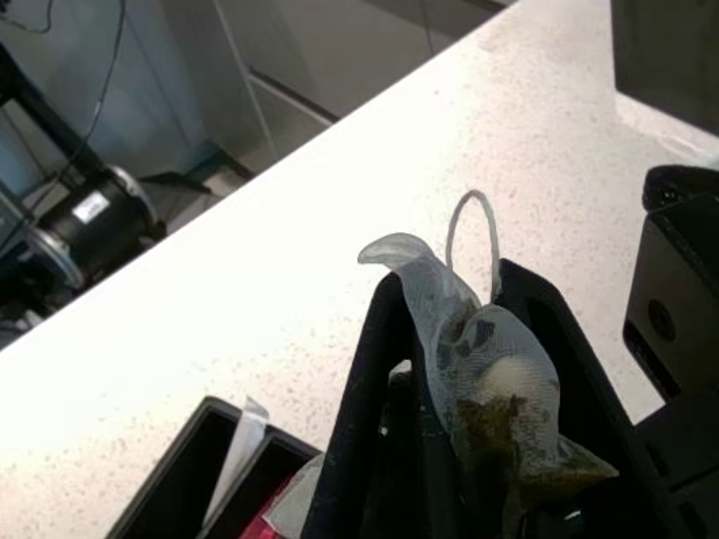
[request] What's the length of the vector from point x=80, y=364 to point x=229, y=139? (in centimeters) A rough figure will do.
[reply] 128 centimeters
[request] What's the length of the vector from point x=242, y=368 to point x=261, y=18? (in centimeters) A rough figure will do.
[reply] 89 centimeters
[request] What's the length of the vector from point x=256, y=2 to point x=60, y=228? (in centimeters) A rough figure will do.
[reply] 45 centimeters
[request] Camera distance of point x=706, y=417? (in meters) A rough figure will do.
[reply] 0.17 meters
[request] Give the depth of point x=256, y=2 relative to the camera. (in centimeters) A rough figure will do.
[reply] 133 centimeters
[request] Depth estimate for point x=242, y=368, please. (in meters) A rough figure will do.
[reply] 0.58 meters
